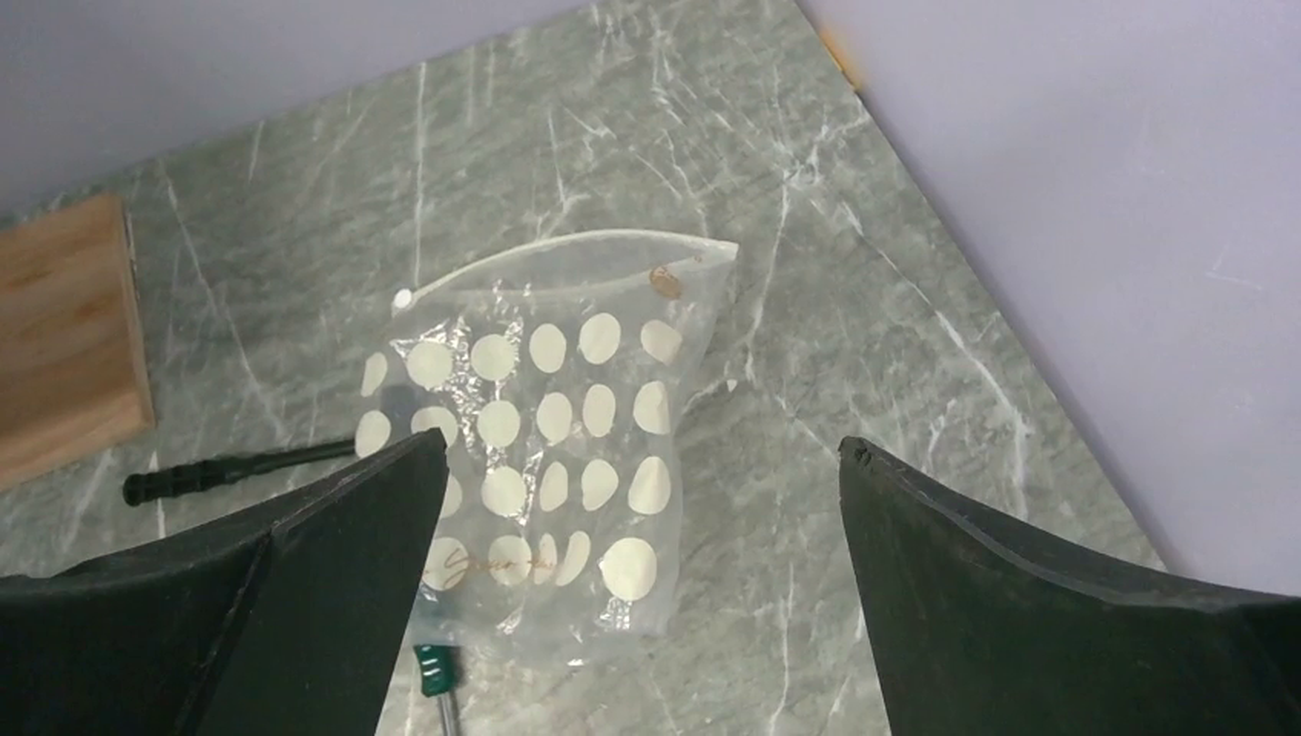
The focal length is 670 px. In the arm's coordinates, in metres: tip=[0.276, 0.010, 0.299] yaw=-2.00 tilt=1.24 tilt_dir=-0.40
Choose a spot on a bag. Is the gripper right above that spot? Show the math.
Bag: pixel (537, 443)
Spot straight below the gripper: (699, 562)
Error right in the image: about -0.094 m
Error up in the image: about 0.066 m
Image right, in the arm's axes = (cos(yaw), sin(yaw)) = (cos(-2.00), sin(-2.00)) = (-0.416, -0.909)
Image up, in the arm's axes = (-sin(yaw), cos(yaw)) = (0.909, -0.416)
Move = error right * image right + error up * image up = -0.094 * (-0.416, -0.909) + 0.066 * (0.909, -0.416) = (0.099, 0.058) m
Goal = tip + move = (0.276, 0.010) + (0.099, 0.058) = (0.375, 0.068) m
Distance to move = sqrt(0.099^2 + 0.058^2) = 0.115 m
Lined up (within 0.02 m)? 0.115 >= 0.02, so no
